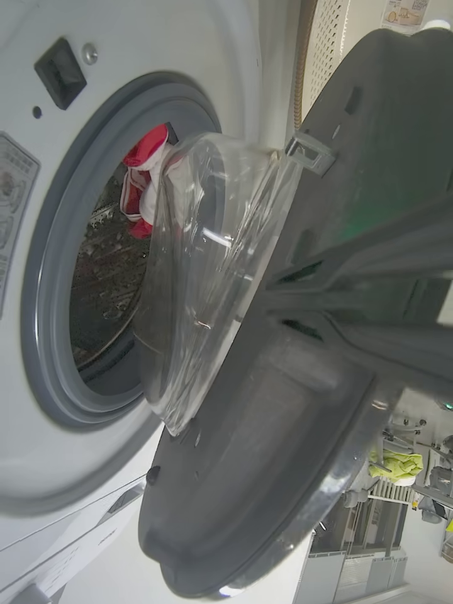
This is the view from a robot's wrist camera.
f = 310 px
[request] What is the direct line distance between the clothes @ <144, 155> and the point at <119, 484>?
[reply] 36.4 cm
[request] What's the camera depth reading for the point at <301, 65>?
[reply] 38.1 cm
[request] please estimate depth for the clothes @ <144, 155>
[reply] 31.2 cm
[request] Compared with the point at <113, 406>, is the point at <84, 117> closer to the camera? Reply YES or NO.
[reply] YES
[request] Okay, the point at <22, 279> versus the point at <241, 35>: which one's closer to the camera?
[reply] the point at <22, 279>
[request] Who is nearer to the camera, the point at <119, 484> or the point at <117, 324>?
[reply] the point at <119, 484>
